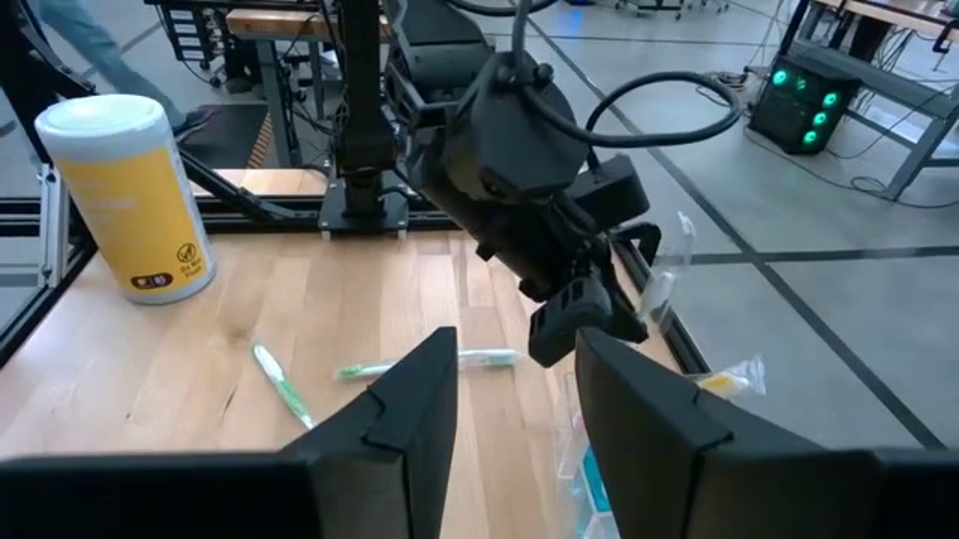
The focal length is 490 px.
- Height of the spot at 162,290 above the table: 23 mm.
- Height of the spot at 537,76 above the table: 336 mm.
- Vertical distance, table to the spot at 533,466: 0 mm.
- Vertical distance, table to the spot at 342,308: 0 mm.
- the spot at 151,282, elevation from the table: 35 mm.
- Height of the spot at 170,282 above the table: 30 mm.
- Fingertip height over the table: 332 mm.
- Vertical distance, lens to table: 413 mm.
